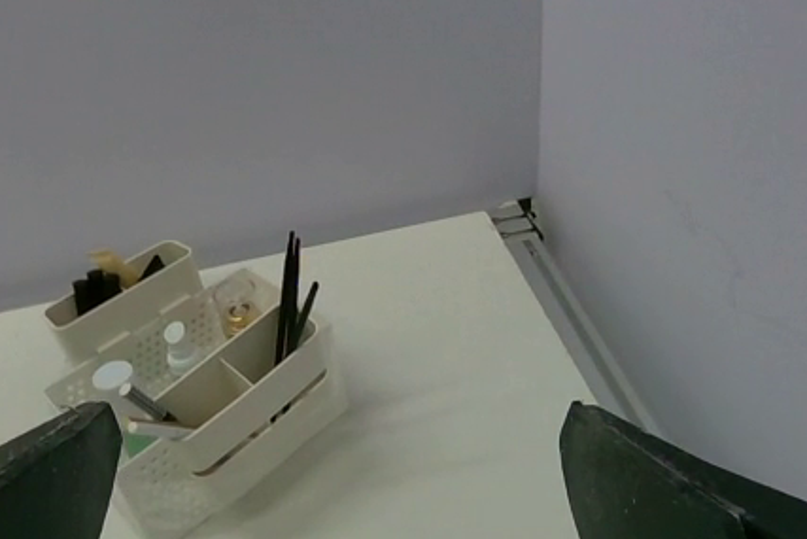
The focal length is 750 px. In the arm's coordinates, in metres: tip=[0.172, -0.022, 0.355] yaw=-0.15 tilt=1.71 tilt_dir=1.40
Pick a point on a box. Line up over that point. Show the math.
Box: at (244, 434)
Spot straight below the gripper: below the image
Gap right in the image ≈ -0.102 m
Gap up in the image ≈ 0.224 m
Image right, in the arm's axes = (cos(yaw), sin(yaw)) = (cos(-0.15), sin(-0.15)) = (0.989, -0.149)
Image up, in the arm's axes = (-sin(yaw), cos(yaw)) = (0.149, 0.989)
Move = gap right × image right + gap up × image up = -0.102 × (0.989, -0.149) + 0.224 × (0.149, 0.989) = (-0.068, 0.237) m
Target = tip + move = (0.172, -0.022) + (-0.068, 0.237) = (0.104, 0.215) m
Length of the move = √((-0.068)² + 0.237²) = 0.247 m
Already lined up (within 0.02 m)? 0.247 ≥ 0.02, so no
